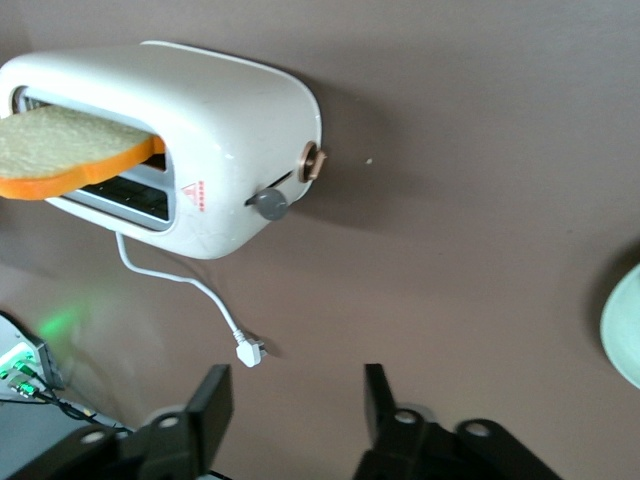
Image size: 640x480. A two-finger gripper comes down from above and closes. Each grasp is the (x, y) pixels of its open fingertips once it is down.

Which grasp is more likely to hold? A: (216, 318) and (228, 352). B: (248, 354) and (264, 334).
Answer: B

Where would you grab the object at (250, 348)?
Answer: [[235, 343], [248, 322]]

